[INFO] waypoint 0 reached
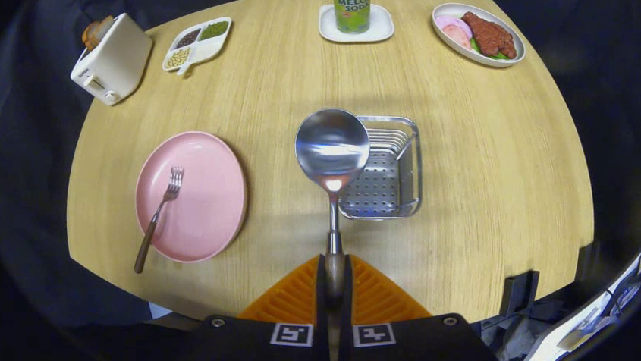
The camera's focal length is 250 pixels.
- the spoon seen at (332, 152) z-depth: 14.4 centimeters.
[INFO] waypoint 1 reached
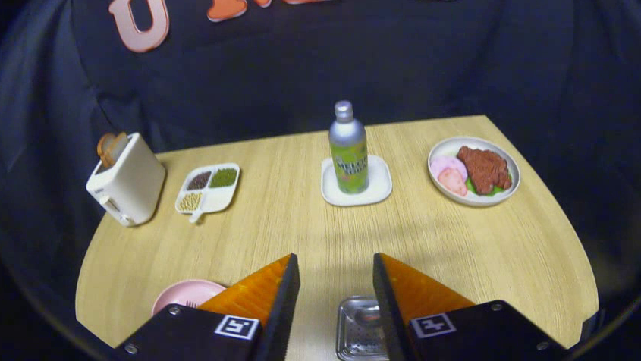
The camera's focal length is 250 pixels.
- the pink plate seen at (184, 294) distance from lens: 33.6 centimeters.
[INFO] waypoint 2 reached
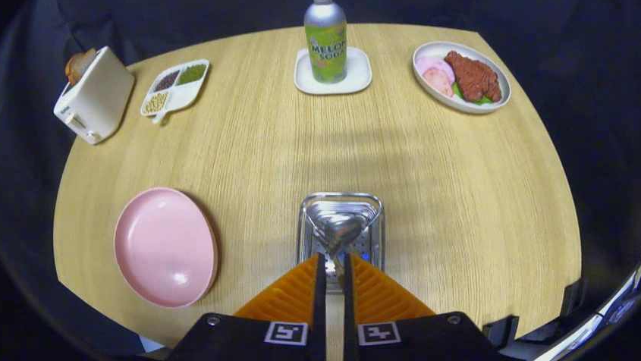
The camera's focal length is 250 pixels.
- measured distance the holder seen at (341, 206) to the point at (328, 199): 2.0 centimeters.
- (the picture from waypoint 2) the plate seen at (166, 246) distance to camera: 30.7 centimeters.
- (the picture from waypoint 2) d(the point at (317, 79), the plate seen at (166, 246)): 39.7 centimeters.
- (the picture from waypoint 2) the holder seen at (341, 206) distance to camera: 29.9 centimeters.
